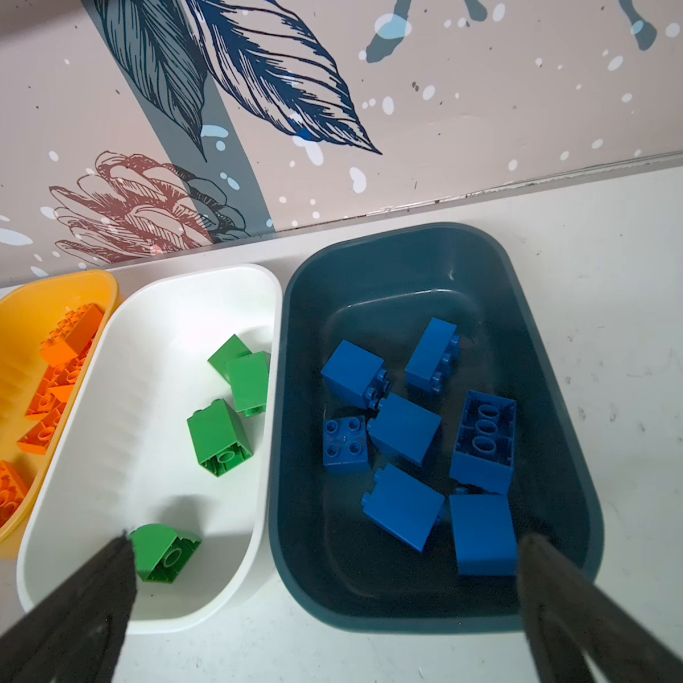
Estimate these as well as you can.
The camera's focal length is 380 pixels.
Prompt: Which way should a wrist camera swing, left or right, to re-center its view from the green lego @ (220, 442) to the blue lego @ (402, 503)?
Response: right

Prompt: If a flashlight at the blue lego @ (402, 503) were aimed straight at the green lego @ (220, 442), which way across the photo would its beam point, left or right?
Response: left

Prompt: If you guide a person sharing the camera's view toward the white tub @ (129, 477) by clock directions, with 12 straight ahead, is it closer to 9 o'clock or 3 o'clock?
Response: 9 o'clock

